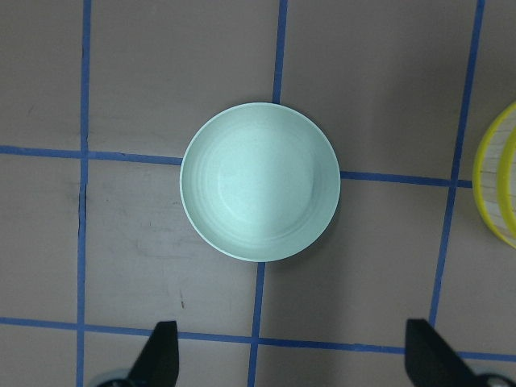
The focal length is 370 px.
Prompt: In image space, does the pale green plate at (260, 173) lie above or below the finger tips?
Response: Above.

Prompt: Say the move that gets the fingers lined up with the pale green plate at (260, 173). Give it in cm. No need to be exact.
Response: Left by 1 cm, up by 5 cm.

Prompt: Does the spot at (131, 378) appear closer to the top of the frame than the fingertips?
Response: No.

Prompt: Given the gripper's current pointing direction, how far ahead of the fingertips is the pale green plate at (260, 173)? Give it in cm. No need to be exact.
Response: Around 33 cm.

